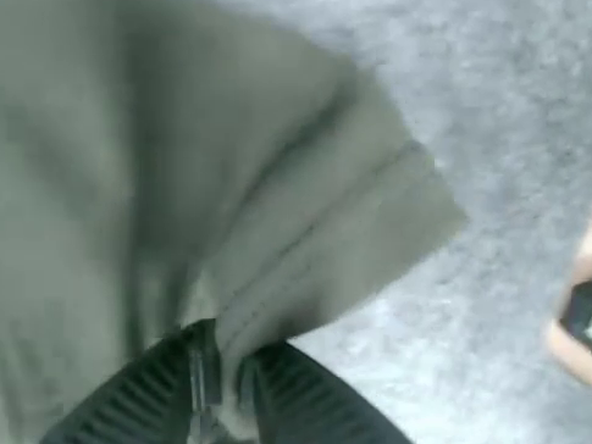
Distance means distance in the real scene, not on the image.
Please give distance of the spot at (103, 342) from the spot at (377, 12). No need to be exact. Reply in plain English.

I get 106 mm.

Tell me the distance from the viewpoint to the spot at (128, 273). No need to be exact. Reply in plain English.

That's 137 mm.

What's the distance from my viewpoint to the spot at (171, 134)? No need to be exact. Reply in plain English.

That's 127 mm.

